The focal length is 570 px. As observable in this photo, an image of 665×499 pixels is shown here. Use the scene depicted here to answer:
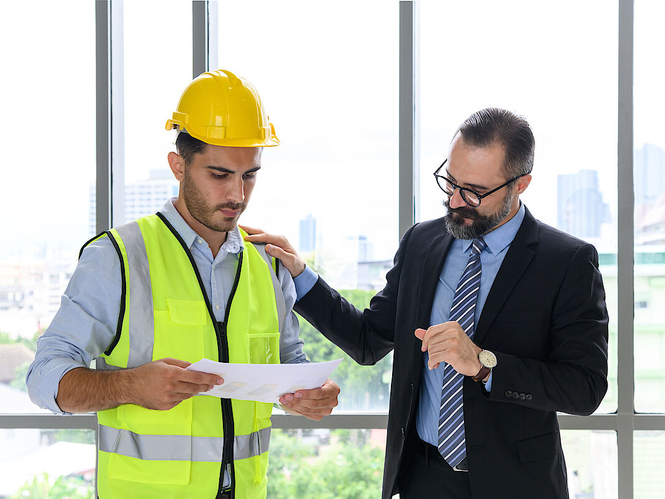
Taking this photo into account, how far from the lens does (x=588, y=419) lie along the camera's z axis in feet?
7.92

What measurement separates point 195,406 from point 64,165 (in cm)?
159

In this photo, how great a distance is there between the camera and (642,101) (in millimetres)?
2432

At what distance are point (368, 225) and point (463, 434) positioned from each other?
1131 millimetres

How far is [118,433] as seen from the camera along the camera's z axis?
1489 millimetres

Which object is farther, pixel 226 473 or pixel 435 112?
pixel 435 112

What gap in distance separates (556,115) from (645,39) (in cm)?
49

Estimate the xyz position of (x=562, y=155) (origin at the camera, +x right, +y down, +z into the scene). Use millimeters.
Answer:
(1006, -412, 2467)

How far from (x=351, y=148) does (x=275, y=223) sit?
1.58ft

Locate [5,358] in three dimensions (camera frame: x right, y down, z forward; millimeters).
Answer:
(-1467, 488, 2607)

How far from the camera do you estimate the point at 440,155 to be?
2540mm

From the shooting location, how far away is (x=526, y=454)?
1624 millimetres

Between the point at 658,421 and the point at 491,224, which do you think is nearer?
the point at 491,224

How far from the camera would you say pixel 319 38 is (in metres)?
2.56

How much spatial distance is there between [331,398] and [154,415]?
485 mm

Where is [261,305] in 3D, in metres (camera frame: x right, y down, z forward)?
(-0.21, 0.16, 1.66)

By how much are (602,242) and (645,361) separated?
551 millimetres

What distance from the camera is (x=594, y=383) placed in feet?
5.32

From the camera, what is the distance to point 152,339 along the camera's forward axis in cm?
150

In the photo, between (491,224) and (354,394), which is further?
(354,394)

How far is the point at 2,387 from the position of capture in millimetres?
2601
